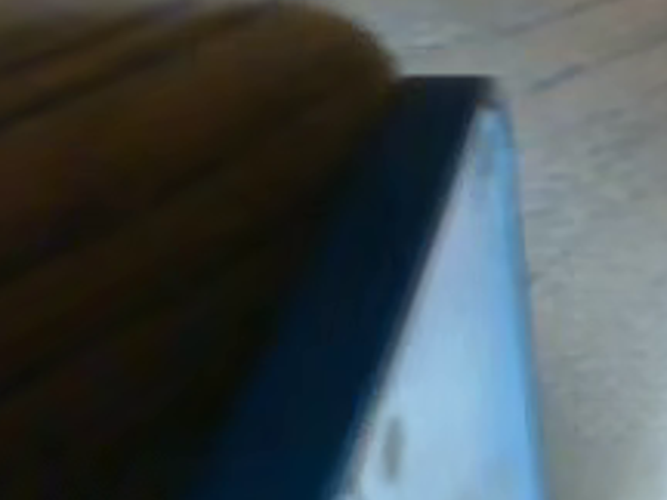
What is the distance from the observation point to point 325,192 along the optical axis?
8.5cm

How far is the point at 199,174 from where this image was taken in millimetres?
77

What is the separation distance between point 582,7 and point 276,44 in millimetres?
39

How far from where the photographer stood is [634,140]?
116 mm

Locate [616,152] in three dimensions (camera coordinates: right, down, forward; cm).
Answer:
(3.3, -1.1, 11.4)

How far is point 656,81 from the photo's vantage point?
0.379 feet

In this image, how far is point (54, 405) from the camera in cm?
7.6

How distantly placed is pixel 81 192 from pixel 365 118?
2.5cm

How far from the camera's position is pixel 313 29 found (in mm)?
80

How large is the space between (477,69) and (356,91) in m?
0.015

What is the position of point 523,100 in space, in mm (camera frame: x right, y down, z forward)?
(19, -15, 100)

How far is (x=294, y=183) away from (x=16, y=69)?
0.078 ft

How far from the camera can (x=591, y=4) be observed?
0.102 meters

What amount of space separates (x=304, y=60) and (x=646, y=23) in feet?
0.162

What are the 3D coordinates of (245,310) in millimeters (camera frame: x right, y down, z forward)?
(-7, 5, 84)

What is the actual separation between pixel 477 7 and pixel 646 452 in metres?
0.083

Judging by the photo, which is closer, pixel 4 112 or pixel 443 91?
pixel 4 112

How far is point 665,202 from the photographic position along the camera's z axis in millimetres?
126

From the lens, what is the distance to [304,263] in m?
0.087
